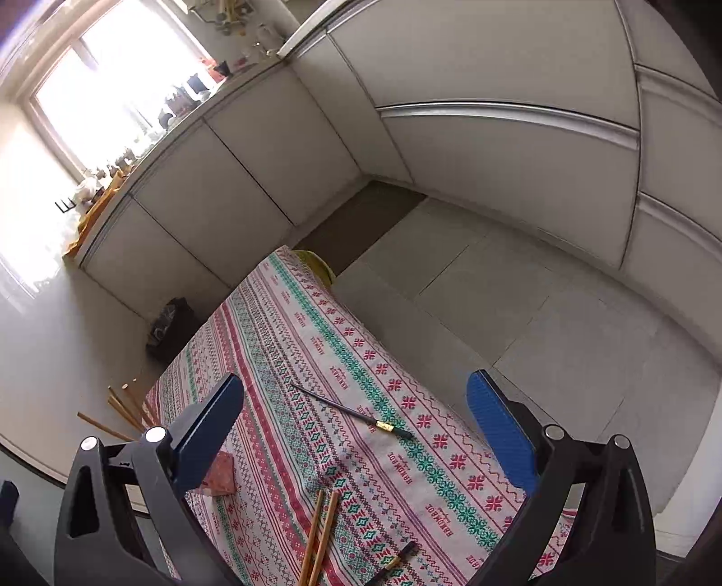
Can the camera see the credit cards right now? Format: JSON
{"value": false}
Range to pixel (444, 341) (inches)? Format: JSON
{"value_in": 25.7}
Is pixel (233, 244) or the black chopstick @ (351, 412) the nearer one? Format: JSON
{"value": "black chopstick @ (351, 412)"}
